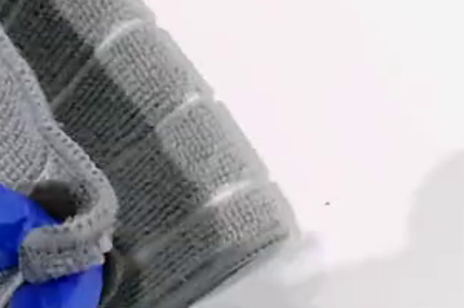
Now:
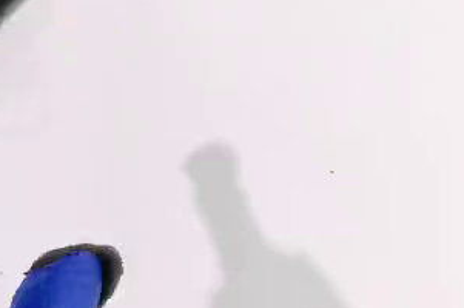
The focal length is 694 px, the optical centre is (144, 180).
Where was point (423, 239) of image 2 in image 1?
[404, 249]
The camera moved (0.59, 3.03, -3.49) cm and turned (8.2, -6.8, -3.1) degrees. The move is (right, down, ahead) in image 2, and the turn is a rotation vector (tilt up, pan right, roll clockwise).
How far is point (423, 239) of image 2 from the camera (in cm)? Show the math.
Match in image 1: (404, 249)
Lens distortion: small
Corrected for the turn = (404, 249) rotated by (-8.2, 6.8, 3.1) degrees = (504, 376)
Disparity in y = 376 − 239 = 137 px
Pixels from centre = 376 − 180 = 196 px
Depth = (focal length × move down − pixels from centre × move ahead) / disparity = (694 × 3.03 − 196 × (-3.49)) / 137 = (2102.82 − (-684.04)) / 137 = 2786.86 / 137 = 20.3 cm
